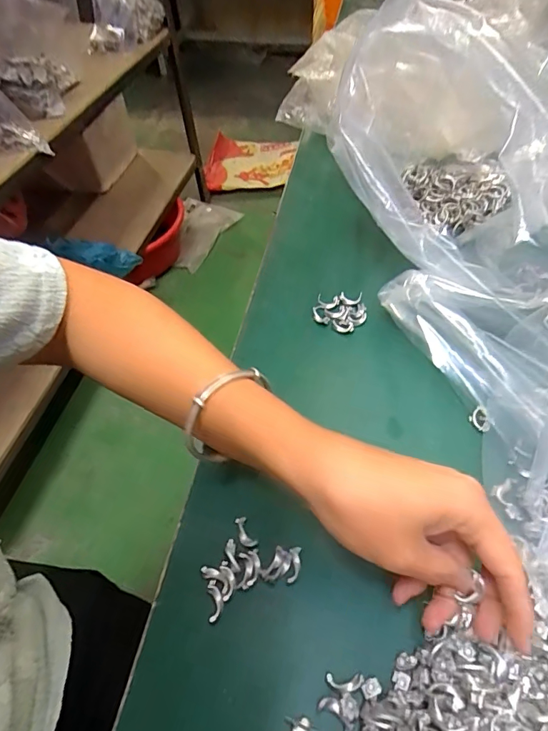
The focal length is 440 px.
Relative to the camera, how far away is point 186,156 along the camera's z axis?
5.109 feet

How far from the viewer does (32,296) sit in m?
0.267

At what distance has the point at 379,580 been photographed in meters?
0.258

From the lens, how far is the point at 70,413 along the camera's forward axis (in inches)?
46.81

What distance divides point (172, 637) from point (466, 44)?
0.412 m

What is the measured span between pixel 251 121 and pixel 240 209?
25.15 inches

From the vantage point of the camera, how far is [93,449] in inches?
45.37

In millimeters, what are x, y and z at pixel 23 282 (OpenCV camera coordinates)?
(-146, -48, 262)

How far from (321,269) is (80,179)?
1.302 meters

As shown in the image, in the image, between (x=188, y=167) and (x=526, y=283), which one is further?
(x=188, y=167)

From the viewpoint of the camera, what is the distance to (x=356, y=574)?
10.31 inches

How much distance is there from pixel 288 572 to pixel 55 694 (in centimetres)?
20.2

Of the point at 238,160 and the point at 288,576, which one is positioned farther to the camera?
the point at 238,160

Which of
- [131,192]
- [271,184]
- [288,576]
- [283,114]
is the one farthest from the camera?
[271,184]

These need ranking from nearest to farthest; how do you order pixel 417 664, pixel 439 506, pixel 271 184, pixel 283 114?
pixel 439 506, pixel 417 664, pixel 283 114, pixel 271 184

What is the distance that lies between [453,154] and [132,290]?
1.313 feet

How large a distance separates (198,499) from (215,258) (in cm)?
136.0

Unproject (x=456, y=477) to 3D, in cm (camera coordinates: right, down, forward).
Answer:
(8.6, 5.3, 20.6)

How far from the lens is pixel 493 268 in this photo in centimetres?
30.7

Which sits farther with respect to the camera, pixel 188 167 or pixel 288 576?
pixel 188 167

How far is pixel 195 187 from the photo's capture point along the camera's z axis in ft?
5.621

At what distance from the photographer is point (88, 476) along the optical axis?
1123 mm

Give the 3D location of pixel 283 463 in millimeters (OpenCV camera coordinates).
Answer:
(5, 47, 212)
